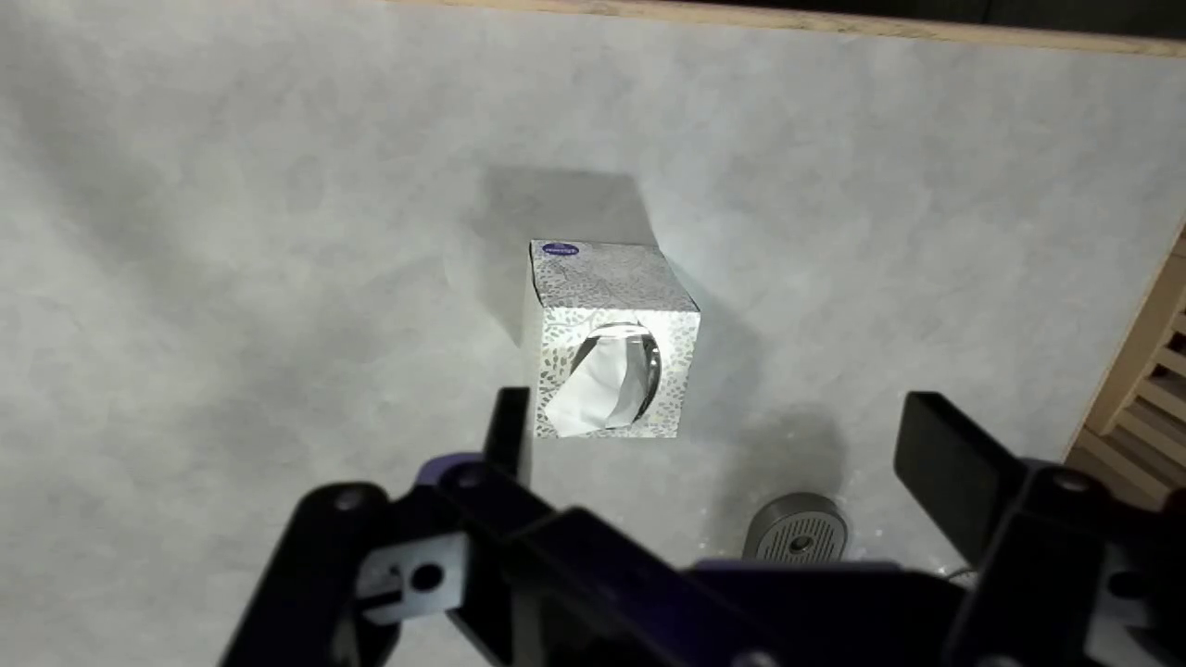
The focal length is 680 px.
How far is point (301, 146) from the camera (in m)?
0.512
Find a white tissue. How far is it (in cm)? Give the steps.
Location: (595, 404)
Edges: (572, 435), (641, 346)
Size in pixels = √((641 − 572)² + (435 − 346)²) = 113 px
Actual size ≈ 8.0 cm
Depth = focal length × actual size ÷ size in pixels = 680 × 8.0 ÷ 113 = 48.1 cm
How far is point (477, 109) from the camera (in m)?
0.518
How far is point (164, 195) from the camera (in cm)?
51.4
